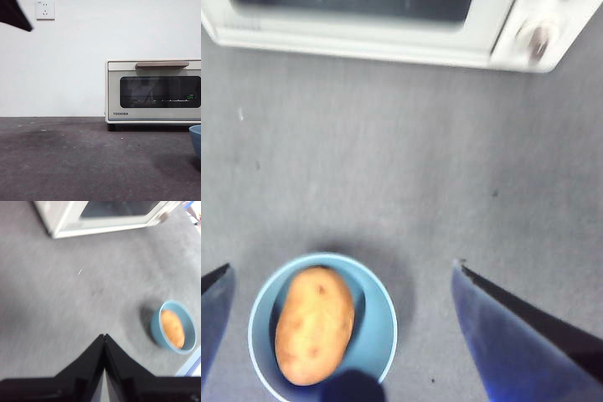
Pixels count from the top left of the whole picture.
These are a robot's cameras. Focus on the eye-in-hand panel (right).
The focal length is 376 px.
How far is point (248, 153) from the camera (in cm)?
41.5
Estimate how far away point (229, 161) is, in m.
0.41
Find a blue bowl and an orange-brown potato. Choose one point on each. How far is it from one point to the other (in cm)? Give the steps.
Blue bowl: at (377, 334), depth ≈ 32.3 cm
Orange-brown potato: at (315, 324), depth ≈ 29.6 cm
Gap across the image ≈ 5.3 cm
Depth gap = 32.3 − 29.6 = 2.7 cm
Straight-line distance = √(gap across the image² + depth gap²) = √(5.3² + 2.7²) = 5.9 cm
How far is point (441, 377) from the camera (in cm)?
34.0
